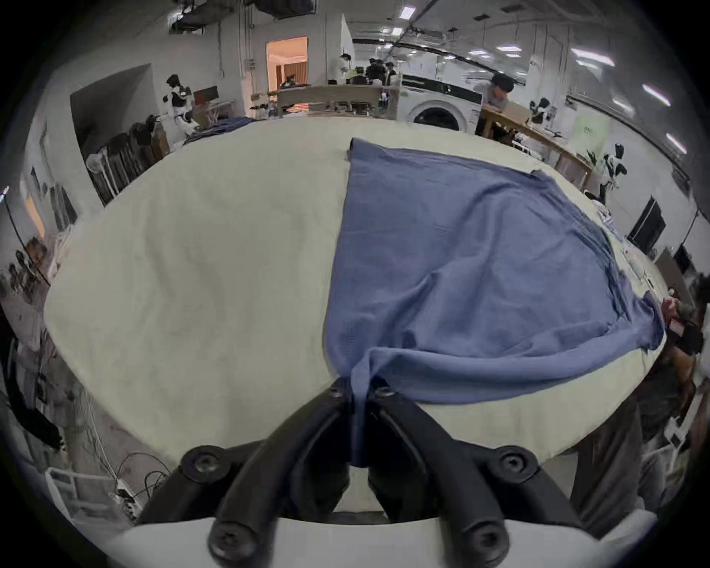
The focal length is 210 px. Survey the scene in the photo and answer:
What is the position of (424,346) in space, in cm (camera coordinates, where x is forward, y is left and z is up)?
(15.3, -5.3, -4.8)

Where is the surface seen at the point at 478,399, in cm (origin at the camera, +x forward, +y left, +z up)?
(13.7, -10.1, -9.4)

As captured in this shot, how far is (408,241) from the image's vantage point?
20.8 centimetres

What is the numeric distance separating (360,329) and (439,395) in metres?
0.08

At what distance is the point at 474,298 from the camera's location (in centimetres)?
18.2

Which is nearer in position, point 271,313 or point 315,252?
point 271,313

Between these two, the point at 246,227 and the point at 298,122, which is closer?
the point at 246,227

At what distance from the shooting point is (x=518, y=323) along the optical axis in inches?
6.57

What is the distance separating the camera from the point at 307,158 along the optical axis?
1.112 feet

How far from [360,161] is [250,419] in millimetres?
358

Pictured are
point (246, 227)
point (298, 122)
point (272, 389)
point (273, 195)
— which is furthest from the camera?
point (298, 122)

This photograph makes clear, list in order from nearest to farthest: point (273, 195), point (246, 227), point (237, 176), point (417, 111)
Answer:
point (246, 227) < point (273, 195) < point (237, 176) < point (417, 111)

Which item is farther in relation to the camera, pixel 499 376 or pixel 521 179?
pixel 521 179

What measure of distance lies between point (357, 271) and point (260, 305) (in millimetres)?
86

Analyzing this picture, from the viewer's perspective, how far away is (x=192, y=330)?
5.13 inches

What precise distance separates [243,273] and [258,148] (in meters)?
0.42

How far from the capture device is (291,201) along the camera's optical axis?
9.39 inches

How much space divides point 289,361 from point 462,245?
20.3 cm

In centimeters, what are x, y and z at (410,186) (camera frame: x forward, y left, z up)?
(26.7, -7.6, 13.7)

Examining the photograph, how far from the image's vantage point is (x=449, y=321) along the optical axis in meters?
0.17

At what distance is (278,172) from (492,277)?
339 mm

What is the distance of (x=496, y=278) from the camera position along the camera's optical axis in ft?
0.65

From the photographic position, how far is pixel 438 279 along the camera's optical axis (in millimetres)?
187
